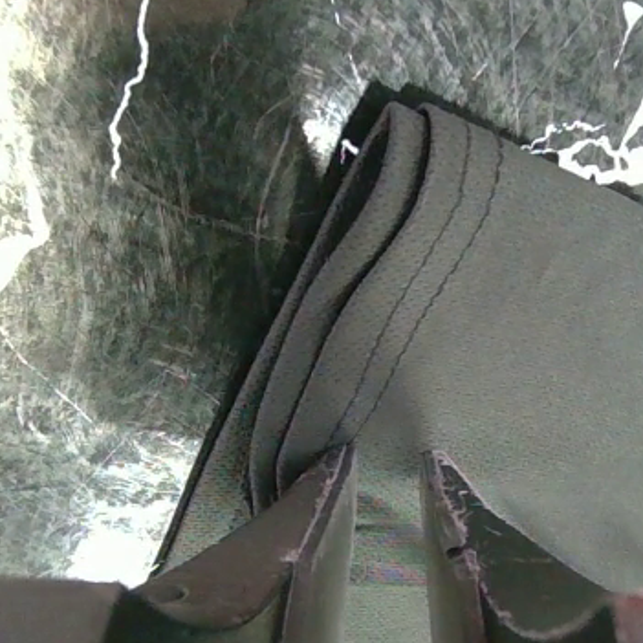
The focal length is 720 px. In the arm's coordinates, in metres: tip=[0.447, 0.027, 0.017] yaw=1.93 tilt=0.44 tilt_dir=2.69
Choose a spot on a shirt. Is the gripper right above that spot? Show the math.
Shirt: pixel (627, 328)
Going straight down, the gripper lands at: (374, 449)
Gap right in the image ≈ 0.060 m
Gap up in the image ≈ 0.019 m
Image right, in the arm's axes = (cos(yaw), sin(yaw)) = (cos(1.93), sin(1.93)) = (-0.352, 0.936)
Image up, in the arm's axes = (-sin(yaw), cos(yaw)) = (-0.936, -0.352)
Move = gap right * image right + gap up * image up = 0.060 * (-0.352, 0.936) + 0.019 * (-0.936, -0.352) = (-0.039, 0.049) m
New position = tip + move = (0.447, 0.027) + (-0.039, 0.049) = (0.408, 0.076) m
Distance to move = sqrt((-0.039)^2 + 0.049^2) = 0.063 m
Lined up (within 0.02 m)? 0.063 >= 0.02, so no
